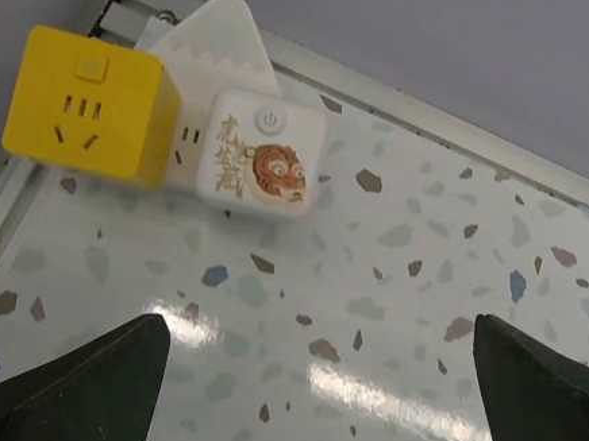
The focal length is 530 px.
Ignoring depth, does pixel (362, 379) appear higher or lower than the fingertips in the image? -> lower
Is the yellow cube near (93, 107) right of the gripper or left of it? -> left
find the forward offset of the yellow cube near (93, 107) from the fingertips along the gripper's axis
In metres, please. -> 0.12
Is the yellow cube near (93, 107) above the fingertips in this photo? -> yes
